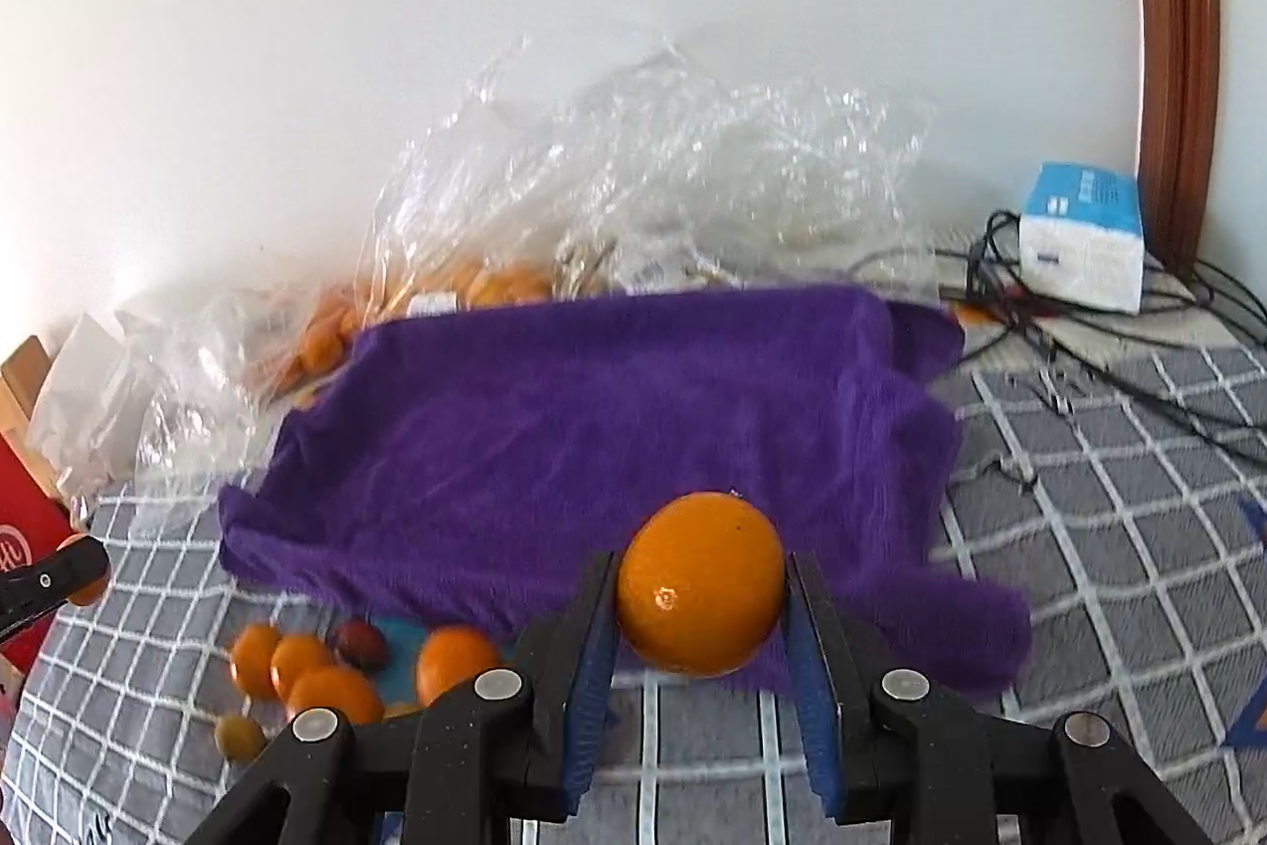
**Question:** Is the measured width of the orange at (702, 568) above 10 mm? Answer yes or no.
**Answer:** Yes

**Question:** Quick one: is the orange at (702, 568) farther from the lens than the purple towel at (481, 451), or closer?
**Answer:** Closer

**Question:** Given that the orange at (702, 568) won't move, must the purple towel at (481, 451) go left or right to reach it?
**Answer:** Right

